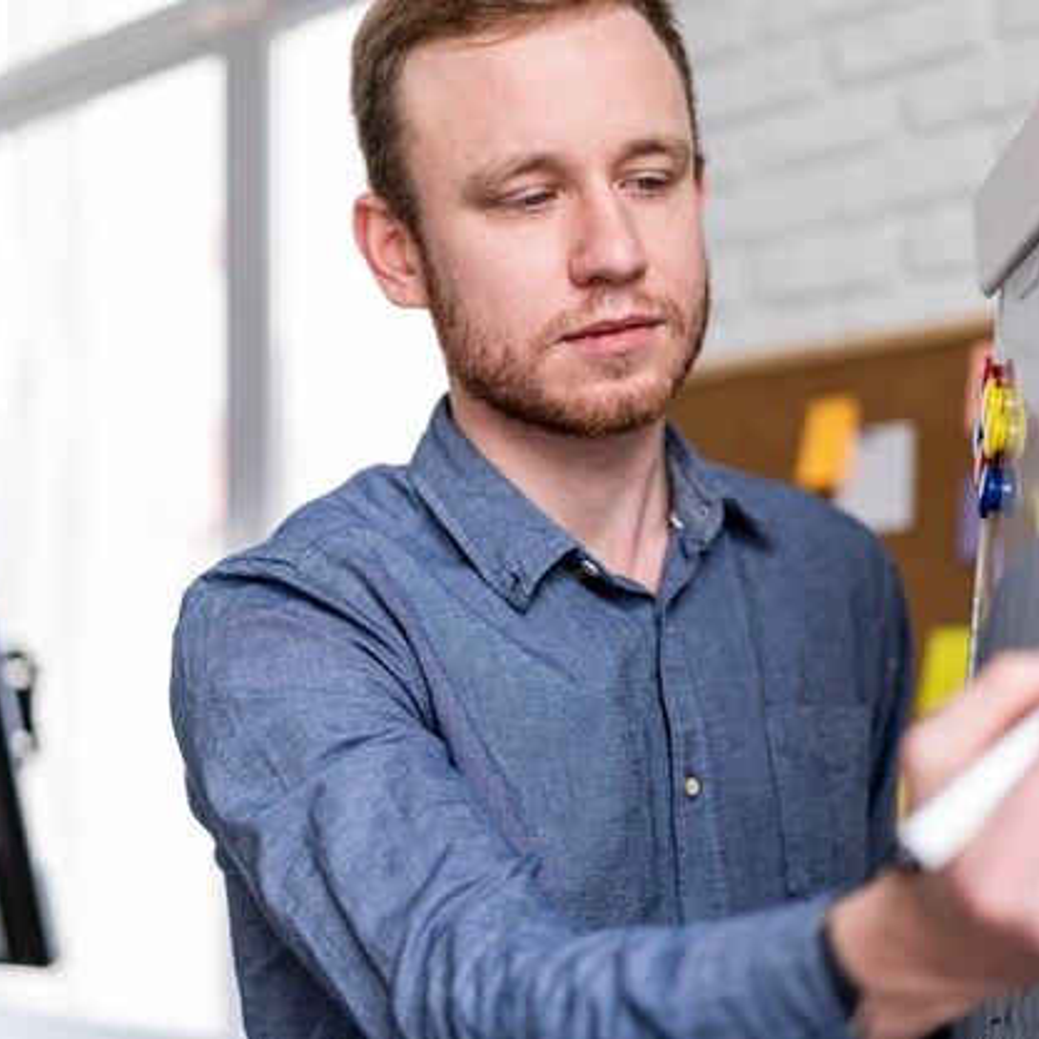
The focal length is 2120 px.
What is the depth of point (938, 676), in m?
2.135
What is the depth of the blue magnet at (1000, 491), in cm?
96.3
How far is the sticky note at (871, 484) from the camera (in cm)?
222.3
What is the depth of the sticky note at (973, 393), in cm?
210.0
